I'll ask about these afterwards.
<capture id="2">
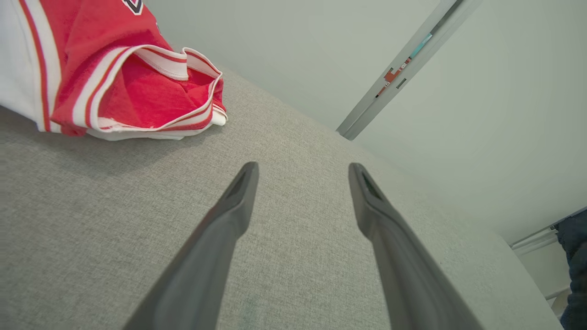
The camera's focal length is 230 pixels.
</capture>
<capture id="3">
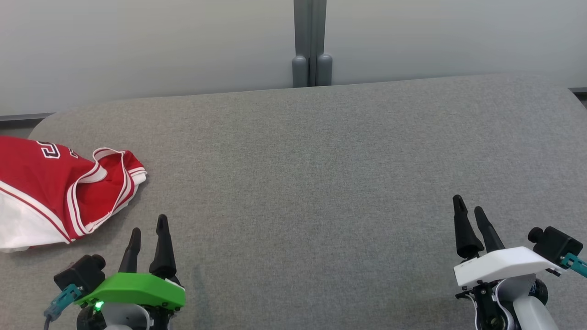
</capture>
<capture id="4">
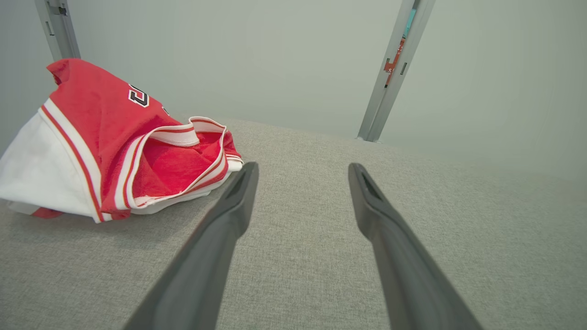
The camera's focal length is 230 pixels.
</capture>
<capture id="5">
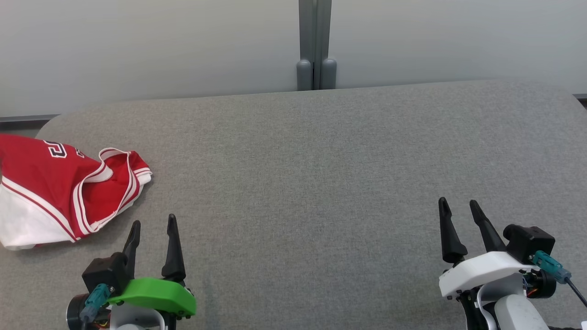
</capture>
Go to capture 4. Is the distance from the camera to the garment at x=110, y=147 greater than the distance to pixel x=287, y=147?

no

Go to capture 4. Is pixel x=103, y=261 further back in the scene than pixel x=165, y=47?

no

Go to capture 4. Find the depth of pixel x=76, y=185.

around 19.0 cm

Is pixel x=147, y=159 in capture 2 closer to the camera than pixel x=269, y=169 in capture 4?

yes

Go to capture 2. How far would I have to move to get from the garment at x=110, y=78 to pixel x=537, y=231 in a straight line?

around 150.3 cm

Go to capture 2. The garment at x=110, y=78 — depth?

around 15.8 cm

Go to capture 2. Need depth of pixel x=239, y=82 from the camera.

around 40.6 cm

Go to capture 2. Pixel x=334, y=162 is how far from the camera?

around 36.1 cm

